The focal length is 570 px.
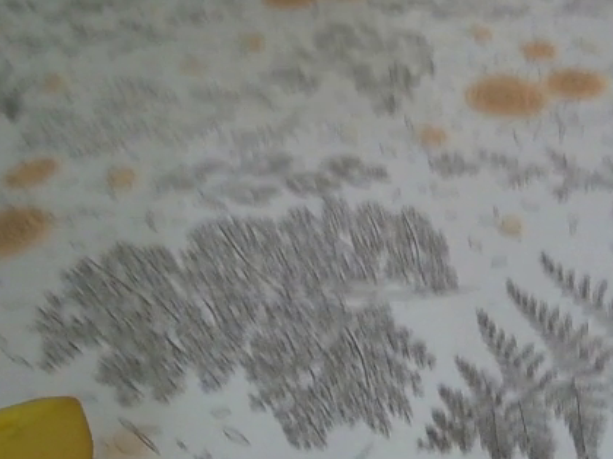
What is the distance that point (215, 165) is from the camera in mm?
271

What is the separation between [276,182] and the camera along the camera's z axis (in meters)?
0.26

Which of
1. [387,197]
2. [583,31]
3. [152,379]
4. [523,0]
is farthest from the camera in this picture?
[523,0]

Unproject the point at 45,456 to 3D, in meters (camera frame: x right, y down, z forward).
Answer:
(-0.038, 0.033, 0.088)

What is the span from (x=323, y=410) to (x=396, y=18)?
0.27 metres

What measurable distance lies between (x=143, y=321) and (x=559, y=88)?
0.23m

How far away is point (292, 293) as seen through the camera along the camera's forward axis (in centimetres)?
21.4

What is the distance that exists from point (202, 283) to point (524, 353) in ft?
0.39

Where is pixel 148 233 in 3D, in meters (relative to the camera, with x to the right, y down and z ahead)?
(-0.065, 0.002, 0.244)

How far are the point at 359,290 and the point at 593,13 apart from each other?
264 millimetres

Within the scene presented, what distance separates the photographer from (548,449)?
163mm

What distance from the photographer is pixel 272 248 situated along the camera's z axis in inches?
9.09

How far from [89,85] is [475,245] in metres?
0.24

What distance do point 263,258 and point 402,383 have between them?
0.07 m

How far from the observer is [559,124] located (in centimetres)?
26.7

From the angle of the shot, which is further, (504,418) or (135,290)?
(135,290)

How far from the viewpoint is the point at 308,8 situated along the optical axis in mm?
377

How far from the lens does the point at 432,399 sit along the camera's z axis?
0.586 feet

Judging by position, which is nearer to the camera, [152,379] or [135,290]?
[152,379]

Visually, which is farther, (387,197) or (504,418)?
(387,197)

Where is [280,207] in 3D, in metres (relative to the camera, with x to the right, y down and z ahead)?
(-0.011, -0.009, 0.247)

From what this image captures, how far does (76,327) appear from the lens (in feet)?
0.70

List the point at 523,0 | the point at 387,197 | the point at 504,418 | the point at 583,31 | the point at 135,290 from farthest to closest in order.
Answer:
the point at 523,0 → the point at 583,31 → the point at 387,197 → the point at 135,290 → the point at 504,418
